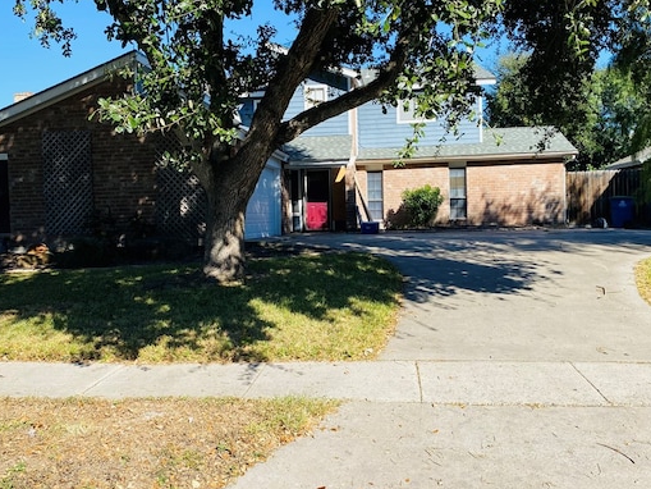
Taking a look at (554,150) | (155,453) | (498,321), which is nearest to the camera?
(155,453)

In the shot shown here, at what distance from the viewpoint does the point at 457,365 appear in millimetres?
6067

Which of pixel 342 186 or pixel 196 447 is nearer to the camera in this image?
pixel 196 447

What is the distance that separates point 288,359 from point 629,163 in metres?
29.1

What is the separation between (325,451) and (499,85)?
3467 cm

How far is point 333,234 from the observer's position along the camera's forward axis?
19.5m

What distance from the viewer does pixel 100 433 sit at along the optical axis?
4.42 m

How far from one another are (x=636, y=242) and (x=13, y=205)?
1621 cm

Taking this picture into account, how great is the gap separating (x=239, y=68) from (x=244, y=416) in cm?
444

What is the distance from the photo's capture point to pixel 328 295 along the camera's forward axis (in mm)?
8494

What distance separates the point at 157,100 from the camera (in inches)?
208

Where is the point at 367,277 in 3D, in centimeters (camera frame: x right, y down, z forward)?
(72, 55, 977)

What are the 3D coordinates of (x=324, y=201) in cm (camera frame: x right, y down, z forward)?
(-5, -170, 2253)

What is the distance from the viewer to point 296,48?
7980mm

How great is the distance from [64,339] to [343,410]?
389cm

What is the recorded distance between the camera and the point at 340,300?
327 inches

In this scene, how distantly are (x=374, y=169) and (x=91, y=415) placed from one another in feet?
62.8

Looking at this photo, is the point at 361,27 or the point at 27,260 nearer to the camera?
the point at 361,27

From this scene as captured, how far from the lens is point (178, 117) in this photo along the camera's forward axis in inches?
209

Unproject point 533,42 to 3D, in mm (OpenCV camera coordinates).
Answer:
(3970, -3837, 10783)

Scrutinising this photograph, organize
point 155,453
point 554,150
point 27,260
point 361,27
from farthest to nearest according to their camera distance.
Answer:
point 554,150, point 27,260, point 361,27, point 155,453

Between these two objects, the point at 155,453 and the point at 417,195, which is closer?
the point at 155,453

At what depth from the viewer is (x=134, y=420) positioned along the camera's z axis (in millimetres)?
4652
